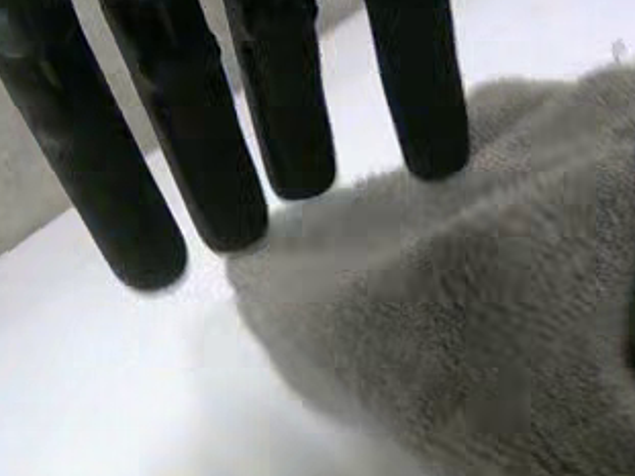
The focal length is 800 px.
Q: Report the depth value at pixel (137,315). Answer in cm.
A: roughly 40.9 centimeters
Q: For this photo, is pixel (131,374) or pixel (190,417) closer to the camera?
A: pixel (190,417)
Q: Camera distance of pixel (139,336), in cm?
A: roughly 38.5 centimeters
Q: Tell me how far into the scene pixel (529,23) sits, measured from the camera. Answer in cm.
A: roughly 52.9 centimeters
